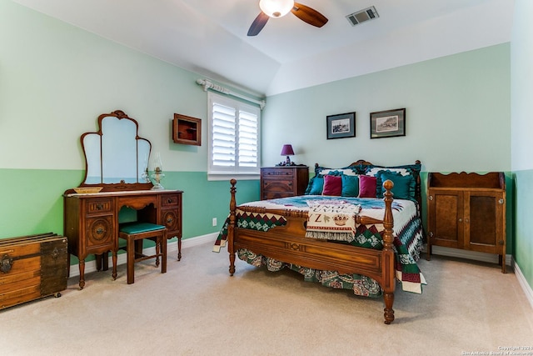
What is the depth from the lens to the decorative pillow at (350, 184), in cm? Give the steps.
Edge pixels: (350, 175), (350, 197)
True span parallel to the image plane: about 31.6 cm
Span in pixels = 197 - 175 = 22 px
Focal length: about 260 px
Distance = focal length * true span / span in pixels = 260 * 31.6 / 22 = 373.5 cm
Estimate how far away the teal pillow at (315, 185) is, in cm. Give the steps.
Edge pixels: (315, 176), (315, 195)
True span parallel to the image plane: about 29.8 cm
Span in pixels = 195 - 176 = 19 px
Distance = focal length * true span / span in pixels = 260 * 29.8 / 19 = 407.8 cm
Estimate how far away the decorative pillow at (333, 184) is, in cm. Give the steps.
Edge pixels: (332, 175), (332, 196)
True span parallel to the image plane: about 31.0 cm
Span in pixels = 196 - 175 = 21 px
Distance = focal length * true span / span in pixels = 260 * 31.0 / 21 = 383.8 cm
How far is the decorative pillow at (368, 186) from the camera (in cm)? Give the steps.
Edge pixels: (367, 175), (367, 198)
True span parallel to the image plane: about 30.9 cm
Span in pixels = 198 - 175 = 23 px
Distance = focal length * true span / span in pixels = 260 * 30.9 / 23 = 349.3 cm
